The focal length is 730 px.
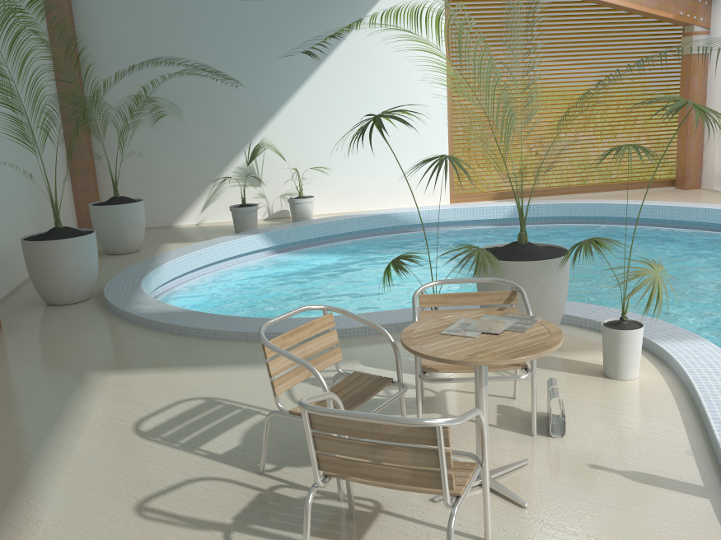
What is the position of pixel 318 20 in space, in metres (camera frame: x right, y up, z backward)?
(-0.62, 3.73, -10.99)

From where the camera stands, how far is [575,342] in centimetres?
512

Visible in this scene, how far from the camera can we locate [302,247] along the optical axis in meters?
10.4

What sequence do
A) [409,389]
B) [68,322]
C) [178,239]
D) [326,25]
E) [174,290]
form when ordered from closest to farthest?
1. [409,389]
2. [68,322]
3. [174,290]
4. [178,239]
5. [326,25]

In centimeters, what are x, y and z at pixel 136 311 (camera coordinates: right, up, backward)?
(-192, -36, -630)

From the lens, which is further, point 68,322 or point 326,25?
point 326,25

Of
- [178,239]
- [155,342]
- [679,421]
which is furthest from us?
[178,239]

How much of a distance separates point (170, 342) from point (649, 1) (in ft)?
31.4

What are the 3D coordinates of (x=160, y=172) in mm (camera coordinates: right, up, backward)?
(-3007, 1466, -11101)

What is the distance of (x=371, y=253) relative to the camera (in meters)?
9.76

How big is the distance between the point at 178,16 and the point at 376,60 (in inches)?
116

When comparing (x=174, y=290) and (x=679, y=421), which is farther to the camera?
(x=174, y=290)

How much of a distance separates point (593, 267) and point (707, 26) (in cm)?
587

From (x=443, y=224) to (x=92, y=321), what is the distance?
6193 millimetres

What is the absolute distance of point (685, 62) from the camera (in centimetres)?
1189

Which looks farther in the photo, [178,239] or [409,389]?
[178,239]

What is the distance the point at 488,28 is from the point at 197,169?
5.19 m

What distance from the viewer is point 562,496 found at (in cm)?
316

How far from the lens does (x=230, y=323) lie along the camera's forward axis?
227 inches

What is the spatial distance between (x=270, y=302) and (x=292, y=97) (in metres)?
4.62

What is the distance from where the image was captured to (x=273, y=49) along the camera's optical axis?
1099 centimetres

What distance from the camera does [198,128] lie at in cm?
1106

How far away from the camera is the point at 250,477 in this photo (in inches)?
138
